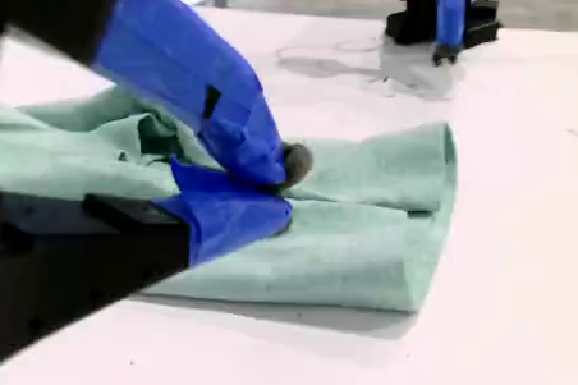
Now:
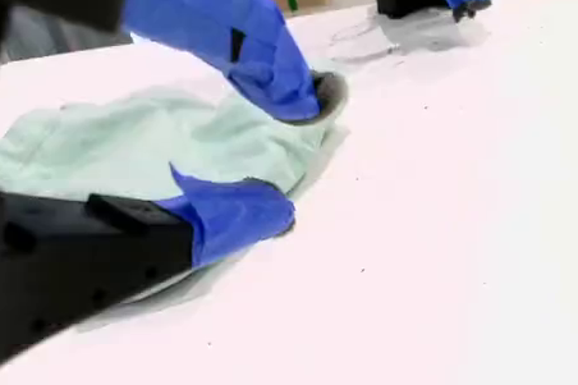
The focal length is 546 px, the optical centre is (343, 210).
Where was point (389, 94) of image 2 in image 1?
[373, 129]
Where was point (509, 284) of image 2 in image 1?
[425, 366]
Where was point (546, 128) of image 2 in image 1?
[503, 206]
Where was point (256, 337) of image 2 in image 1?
[182, 370]
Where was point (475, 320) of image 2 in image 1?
out of view
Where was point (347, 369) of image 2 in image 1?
out of view
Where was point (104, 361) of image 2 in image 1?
[30, 365]
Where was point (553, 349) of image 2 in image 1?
out of view
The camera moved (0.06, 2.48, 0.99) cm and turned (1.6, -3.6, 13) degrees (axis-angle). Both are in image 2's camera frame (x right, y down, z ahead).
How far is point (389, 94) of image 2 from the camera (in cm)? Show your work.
Same point in image 1: (373, 129)
Lens distortion: too large to triangulate
Depth ≈ 31.6 cm
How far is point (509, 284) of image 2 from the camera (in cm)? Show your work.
Same point in image 1: (425, 366)
Lens distortion: too large to triangulate
Depth ≈ 14.7 cm
